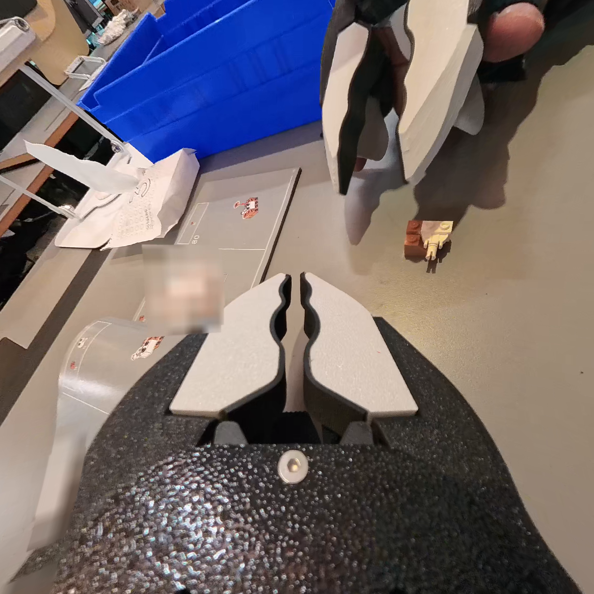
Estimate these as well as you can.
Taking 7 centimeters as the threshold, is the spot at pixel <427, 296> beyond it from the camera? Return a boolean.
Answer: true
Kindly provide the distance between the spot at pixel <314, 291> and the spot at pixel <427, 296>.
Answer: 8.0 centimeters
Ranking the spot at pixel <419, 396> and the spot at pixel <481, 45> by distance from the camera, which comes out farther?
Answer: the spot at pixel <481, 45>
